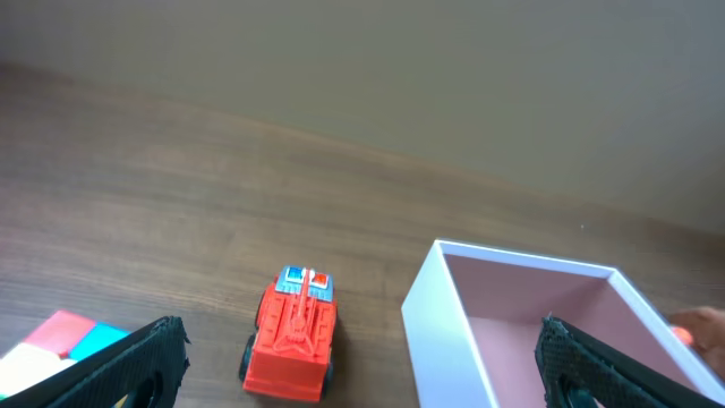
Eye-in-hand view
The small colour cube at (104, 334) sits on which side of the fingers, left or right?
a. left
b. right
a
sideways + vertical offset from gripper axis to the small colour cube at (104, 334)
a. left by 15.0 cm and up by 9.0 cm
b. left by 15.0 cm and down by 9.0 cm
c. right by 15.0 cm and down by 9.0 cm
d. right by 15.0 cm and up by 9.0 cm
b
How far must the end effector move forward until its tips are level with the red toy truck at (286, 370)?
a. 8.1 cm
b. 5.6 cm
a
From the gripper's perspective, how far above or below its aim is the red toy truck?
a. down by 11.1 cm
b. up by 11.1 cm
a
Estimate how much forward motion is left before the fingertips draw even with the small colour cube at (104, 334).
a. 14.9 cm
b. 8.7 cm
b
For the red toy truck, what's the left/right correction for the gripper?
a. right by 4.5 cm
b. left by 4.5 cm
b
